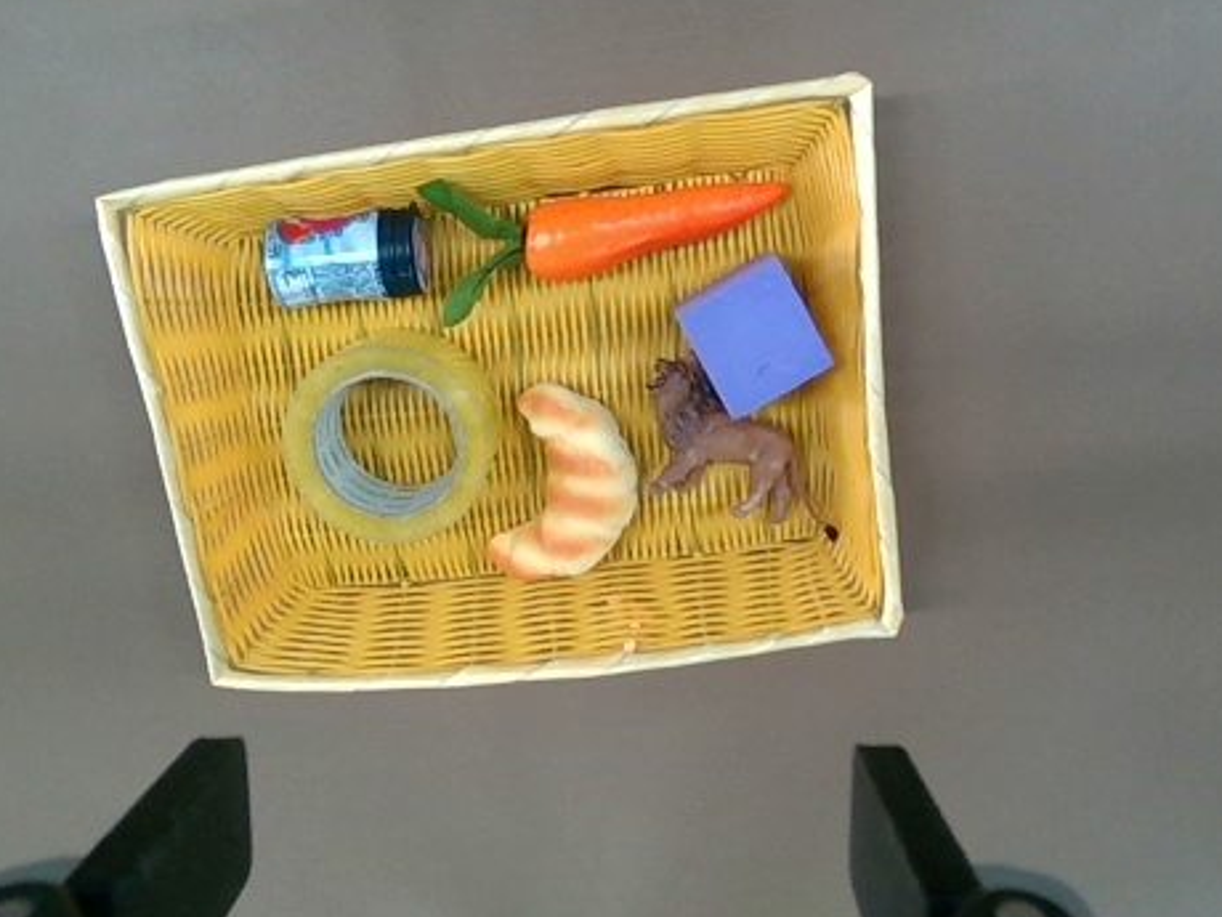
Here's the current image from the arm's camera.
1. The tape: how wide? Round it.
12 centimetres
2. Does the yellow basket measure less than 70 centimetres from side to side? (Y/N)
Y
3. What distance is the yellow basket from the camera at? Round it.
62 centimetres
